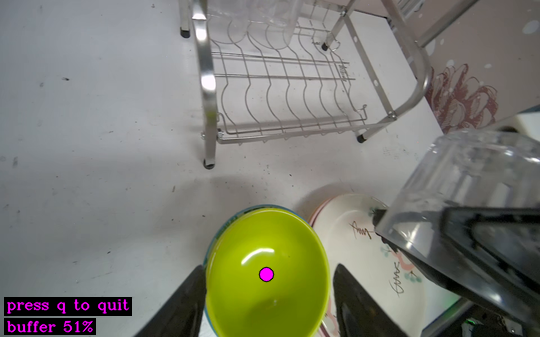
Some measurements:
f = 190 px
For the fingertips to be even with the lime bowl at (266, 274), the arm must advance 0.072m.
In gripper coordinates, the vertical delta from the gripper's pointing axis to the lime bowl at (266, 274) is 0.103m down.
